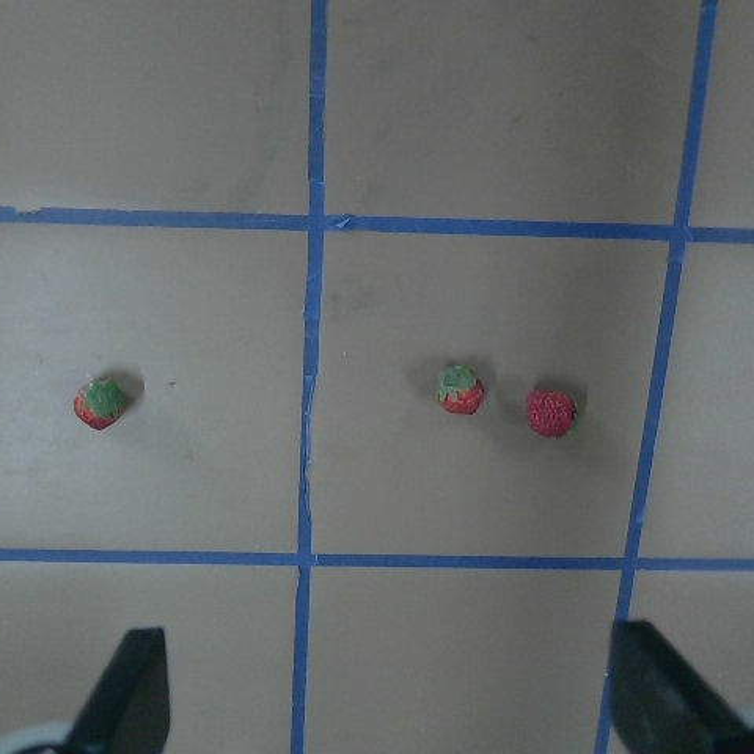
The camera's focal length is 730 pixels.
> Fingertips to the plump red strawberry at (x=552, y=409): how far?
0.345 meters
